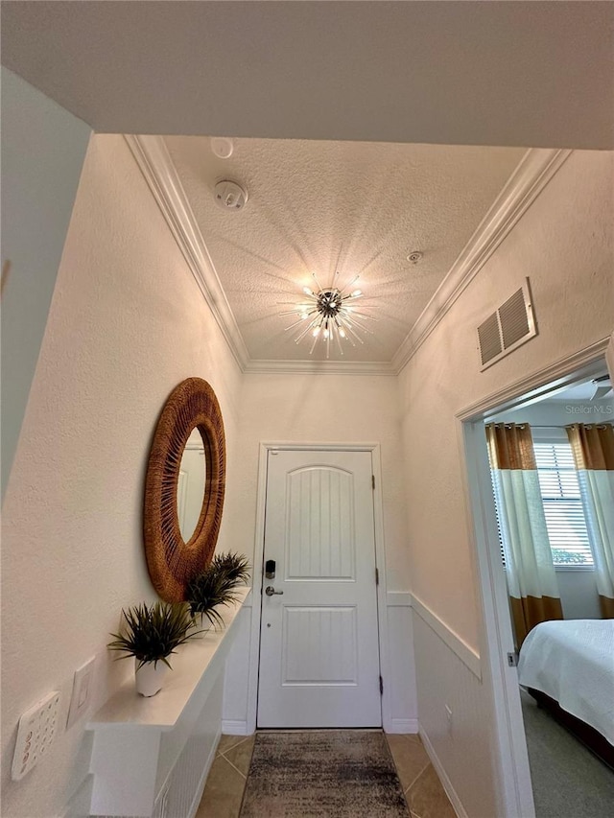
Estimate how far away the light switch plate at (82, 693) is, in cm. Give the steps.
Endpoints: (94, 657), (68, 729)
Real size ≈ 19.0 cm
Size in pixels = sqrt((94 - 68)^2 + (729 - 657)^2) = 77 px
Focal length ≈ 320 px
Depth = focal length * real size / size in pixels = 320 * 19.0 / 77 = 79.0 cm
